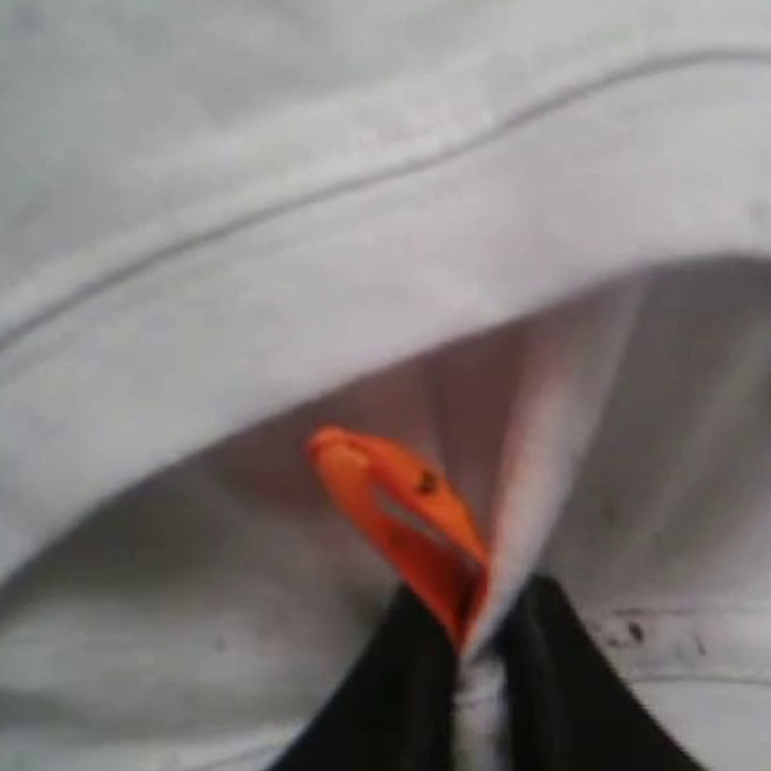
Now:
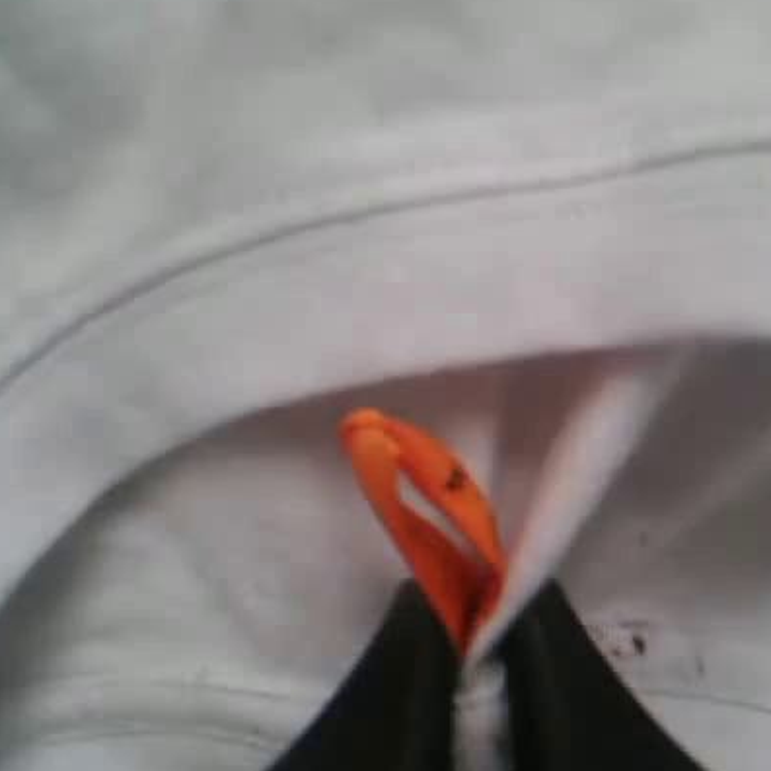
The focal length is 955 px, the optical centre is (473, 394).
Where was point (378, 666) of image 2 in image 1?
on the gripper
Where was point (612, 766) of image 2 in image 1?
on the gripper
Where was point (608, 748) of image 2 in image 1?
on the gripper
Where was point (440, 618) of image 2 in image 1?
on the gripper
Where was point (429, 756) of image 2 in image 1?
on the gripper
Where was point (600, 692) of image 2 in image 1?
on the gripper
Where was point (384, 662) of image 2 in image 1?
on the gripper
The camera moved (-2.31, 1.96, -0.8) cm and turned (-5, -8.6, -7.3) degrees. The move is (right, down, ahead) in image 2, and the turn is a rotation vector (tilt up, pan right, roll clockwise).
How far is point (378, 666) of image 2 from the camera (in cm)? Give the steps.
In image 1: it moves with the camera, so can't triangulate
Depth by eye ≈ 9.3 cm
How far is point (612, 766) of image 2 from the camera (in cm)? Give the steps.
In image 1: it moves with the camera, so can't triangulate
Depth by eye ≈ 7.6 cm
